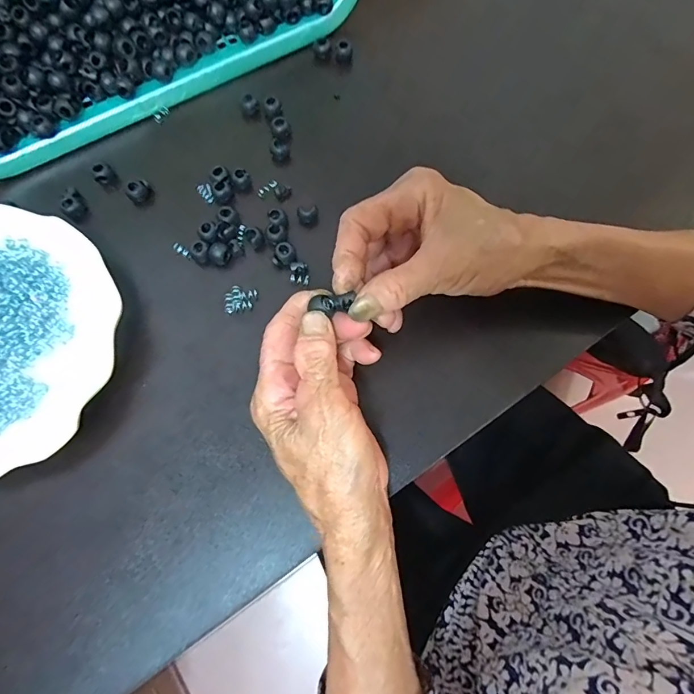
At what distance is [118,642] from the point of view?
24.4cm

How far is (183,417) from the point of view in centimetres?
28.1

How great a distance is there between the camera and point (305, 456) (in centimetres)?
21.0

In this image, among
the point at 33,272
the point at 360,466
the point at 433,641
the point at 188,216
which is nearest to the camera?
the point at 360,466

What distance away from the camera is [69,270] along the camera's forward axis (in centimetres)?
29.3

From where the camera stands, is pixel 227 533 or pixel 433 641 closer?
pixel 227 533

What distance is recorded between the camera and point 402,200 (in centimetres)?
23.4

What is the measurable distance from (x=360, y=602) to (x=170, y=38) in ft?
1.398

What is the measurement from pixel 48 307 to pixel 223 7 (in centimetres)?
27.2

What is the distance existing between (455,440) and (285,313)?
14.5cm

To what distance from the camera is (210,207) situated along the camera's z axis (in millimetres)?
328

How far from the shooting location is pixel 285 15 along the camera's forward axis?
348 mm

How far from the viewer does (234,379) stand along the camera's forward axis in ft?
0.951

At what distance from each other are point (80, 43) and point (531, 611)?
56.3cm

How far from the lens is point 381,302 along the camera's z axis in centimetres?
23.0

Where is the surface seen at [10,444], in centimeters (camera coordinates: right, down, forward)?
(-20.8, 6.1, 25.9)

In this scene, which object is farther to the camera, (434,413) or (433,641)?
(433,641)

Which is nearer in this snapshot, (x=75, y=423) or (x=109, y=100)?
(x=75, y=423)

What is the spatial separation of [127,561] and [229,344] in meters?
0.149

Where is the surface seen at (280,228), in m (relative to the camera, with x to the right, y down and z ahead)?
(-0.049, -0.088, 0.310)

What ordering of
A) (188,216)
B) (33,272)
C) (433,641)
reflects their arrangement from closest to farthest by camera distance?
(33,272) < (188,216) < (433,641)

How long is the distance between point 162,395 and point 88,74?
0.845ft

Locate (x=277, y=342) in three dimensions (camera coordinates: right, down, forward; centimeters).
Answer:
(-3.9, -0.2, 23.6)
